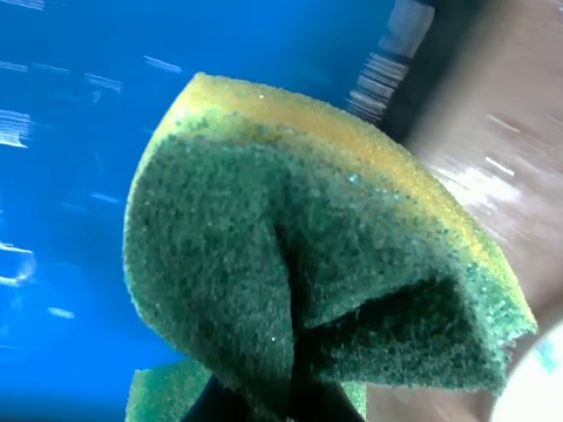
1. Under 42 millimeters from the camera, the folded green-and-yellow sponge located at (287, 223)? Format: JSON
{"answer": false}
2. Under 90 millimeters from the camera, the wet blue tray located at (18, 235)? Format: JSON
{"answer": false}
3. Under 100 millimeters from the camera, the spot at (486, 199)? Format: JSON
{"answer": false}
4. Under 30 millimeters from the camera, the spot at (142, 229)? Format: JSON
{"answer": false}
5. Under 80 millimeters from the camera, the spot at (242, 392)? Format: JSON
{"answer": true}
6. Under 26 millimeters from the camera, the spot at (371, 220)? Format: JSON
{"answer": false}
